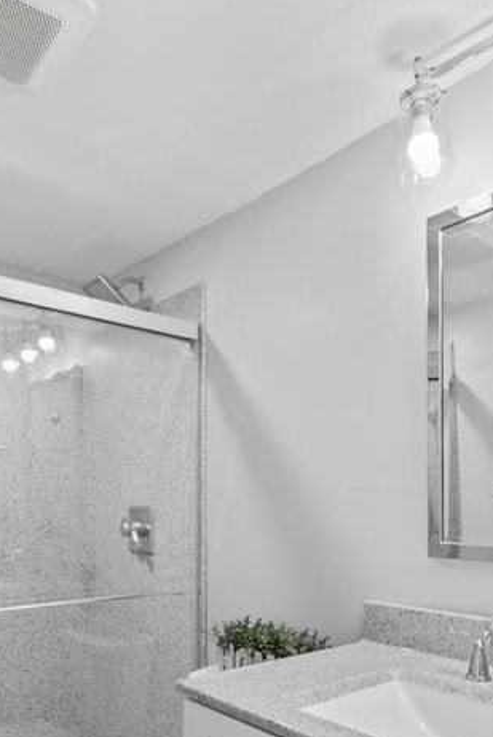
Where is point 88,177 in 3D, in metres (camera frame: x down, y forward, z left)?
(-0.53, 2.11, 0.46)

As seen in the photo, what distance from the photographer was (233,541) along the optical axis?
6.73 feet

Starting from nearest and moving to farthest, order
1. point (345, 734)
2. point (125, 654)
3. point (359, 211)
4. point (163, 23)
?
point (345, 734) → point (163, 23) → point (359, 211) → point (125, 654)

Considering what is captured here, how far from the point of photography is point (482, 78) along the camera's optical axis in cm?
154

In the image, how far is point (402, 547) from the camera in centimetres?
150

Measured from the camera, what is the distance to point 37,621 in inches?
78.1

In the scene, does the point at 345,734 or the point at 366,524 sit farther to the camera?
the point at 366,524

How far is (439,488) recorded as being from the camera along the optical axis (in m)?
1.43

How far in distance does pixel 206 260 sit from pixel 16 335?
695mm

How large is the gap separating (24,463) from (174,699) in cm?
90

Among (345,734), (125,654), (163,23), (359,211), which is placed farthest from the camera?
(125,654)

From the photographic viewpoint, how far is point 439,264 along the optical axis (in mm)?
1543

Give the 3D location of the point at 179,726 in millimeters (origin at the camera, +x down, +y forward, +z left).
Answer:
(1169, 1975, 219)

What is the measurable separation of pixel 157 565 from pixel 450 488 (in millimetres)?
1150

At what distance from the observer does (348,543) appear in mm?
1648

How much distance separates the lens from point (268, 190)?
212 centimetres

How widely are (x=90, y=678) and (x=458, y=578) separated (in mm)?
1338

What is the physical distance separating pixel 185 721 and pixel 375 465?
0.77 meters

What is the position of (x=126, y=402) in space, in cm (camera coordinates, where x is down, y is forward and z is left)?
(14, 222, 39)

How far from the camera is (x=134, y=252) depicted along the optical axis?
2669 millimetres

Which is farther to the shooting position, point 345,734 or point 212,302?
point 212,302

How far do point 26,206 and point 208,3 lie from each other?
111cm

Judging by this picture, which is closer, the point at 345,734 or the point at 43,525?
the point at 345,734
